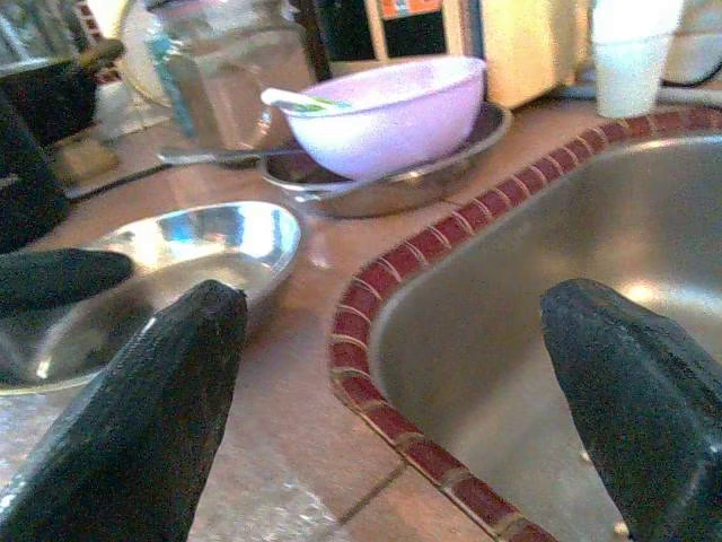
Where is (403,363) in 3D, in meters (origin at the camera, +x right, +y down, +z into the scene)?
(0.022, 0.050, 0.234)

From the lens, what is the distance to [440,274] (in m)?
0.26

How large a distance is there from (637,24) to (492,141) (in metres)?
0.14

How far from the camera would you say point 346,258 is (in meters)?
0.26

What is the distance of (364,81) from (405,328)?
233mm

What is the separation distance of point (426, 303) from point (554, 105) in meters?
0.26

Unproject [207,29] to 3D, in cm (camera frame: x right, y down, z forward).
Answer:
(-13.1, -20.2, 38.6)

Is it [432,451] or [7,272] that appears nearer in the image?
[432,451]

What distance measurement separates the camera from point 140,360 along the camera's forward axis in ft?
0.22

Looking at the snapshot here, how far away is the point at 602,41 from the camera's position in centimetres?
32.2

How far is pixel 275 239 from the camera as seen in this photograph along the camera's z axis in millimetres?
249

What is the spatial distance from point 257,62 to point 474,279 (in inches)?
10.99

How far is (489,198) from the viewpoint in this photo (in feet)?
0.94

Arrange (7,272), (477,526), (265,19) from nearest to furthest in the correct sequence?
1. (477,526)
2. (7,272)
3. (265,19)

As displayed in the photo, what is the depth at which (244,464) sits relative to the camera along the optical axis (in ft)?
0.50

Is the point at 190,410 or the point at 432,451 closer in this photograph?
the point at 190,410

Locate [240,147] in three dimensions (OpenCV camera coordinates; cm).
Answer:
(-11.2, -11.2, 42.7)

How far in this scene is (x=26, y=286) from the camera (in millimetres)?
209

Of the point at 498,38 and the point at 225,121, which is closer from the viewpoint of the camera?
the point at 498,38

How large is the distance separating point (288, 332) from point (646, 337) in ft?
0.53

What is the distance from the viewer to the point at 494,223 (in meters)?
0.28

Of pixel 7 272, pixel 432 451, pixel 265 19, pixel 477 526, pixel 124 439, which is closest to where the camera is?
pixel 124 439

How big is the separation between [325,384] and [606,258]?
10.93 inches
